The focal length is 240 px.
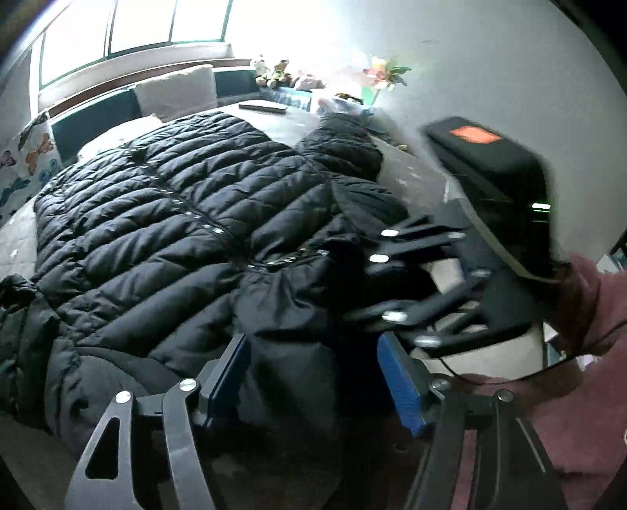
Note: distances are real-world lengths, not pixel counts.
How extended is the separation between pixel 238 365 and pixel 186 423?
0.046 meters

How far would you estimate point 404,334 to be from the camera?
11.2 cm

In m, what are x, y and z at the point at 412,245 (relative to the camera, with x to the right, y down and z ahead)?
(0.065, -0.016, 0.149)

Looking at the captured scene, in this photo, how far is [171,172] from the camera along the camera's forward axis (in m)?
0.303

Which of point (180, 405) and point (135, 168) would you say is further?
point (135, 168)

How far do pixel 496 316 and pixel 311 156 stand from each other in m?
0.343

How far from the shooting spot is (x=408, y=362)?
89mm

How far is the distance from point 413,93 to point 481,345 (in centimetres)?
198.4

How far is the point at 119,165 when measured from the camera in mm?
285

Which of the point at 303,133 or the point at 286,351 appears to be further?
the point at 303,133

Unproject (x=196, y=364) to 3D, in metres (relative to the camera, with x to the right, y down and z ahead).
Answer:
(-0.077, 0.062, 0.137)

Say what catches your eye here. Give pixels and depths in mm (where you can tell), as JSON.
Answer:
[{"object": "bed", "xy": [24, 235]}, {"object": "black puffer coat", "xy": [176, 204], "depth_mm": 261}]

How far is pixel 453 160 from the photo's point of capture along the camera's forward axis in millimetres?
66

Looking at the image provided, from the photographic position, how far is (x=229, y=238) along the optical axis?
0.233m

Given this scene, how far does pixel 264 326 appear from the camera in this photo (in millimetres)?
147

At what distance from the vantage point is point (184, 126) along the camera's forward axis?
0.404 m

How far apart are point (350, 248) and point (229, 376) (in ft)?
0.369

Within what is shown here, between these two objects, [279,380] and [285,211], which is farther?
[285,211]
